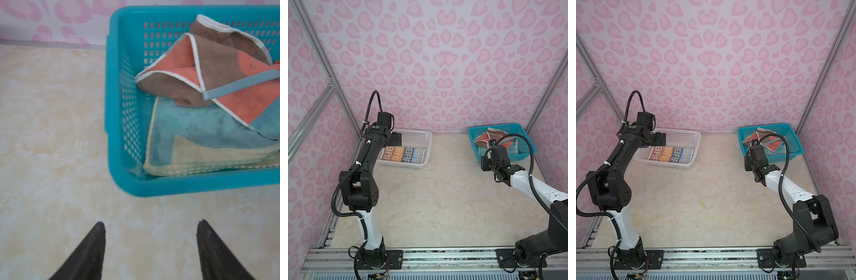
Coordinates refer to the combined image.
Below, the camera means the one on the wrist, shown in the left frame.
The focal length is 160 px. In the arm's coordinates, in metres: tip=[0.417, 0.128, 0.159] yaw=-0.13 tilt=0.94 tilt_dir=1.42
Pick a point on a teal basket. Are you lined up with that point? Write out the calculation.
Teal basket: at (218, 181)
Where the gripper would land if lowered straight down: (145, 227)
Error right in the image ≈ 0.065 m
Error up in the image ≈ 0.036 m
Image right, in the arm's axes = (cos(yaw), sin(yaw)) = (cos(-0.13), sin(-0.13)) = (0.992, -0.130)
Image up, in the arm's axes = (-sin(yaw), cos(yaw)) = (0.130, 0.992)
Move = error right * image right + error up * image up = 0.065 * (0.992, -0.130) + 0.036 * (0.130, 0.992) = (0.069, 0.027) m
Goal = tip + move = (0.417, 0.128) + (0.069, 0.027) = (0.486, 0.155) m
Length of the move = sqrt(0.069^2 + 0.027^2) = 0.074 m
Lined up (within 0.02 m)? 0.074 >= 0.02, so no
